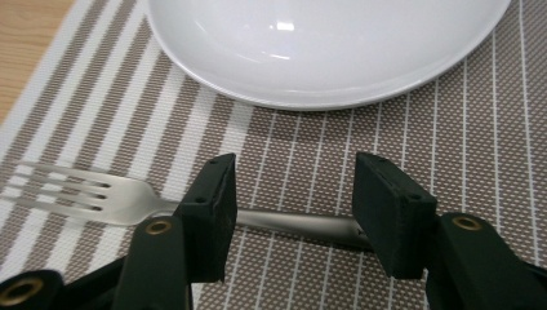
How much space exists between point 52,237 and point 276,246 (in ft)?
0.367

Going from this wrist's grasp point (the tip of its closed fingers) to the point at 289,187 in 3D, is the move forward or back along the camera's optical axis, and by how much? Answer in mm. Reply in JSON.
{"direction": "forward", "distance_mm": 18}

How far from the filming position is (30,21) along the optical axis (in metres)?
0.197

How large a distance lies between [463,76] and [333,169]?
0.082 metres

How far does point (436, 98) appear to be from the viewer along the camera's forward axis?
0.448ft

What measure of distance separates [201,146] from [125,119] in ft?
0.164

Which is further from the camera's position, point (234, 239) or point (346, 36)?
point (346, 36)

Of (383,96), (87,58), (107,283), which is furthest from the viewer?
(87,58)

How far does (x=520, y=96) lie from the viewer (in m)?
0.132

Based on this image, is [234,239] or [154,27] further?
[154,27]

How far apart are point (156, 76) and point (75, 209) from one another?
0.083 m

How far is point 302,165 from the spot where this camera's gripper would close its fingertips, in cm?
2.2

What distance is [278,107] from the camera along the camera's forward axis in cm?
12.6

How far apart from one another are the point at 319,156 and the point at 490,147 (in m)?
0.077

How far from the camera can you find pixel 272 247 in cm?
12.2

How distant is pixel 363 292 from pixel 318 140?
69 millimetres

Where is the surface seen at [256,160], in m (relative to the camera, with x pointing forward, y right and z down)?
(0.137, -0.008, 0.003)

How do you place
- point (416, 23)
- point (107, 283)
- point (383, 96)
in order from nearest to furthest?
point (107, 283)
point (383, 96)
point (416, 23)

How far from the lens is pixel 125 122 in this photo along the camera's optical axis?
0.156m

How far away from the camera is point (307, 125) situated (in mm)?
140

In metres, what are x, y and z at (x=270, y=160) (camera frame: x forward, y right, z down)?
(0.136, -0.001, 0.003)

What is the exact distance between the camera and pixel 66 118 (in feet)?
0.533

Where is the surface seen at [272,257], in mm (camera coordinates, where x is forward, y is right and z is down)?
(121, 0, 44)

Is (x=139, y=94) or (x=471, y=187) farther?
(x=139, y=94)

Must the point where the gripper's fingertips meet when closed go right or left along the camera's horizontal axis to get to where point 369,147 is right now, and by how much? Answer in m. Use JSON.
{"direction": "right", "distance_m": 0.037}

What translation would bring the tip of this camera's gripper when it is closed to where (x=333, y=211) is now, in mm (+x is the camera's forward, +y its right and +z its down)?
(12, 18, 18)

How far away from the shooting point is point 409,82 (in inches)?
4.77
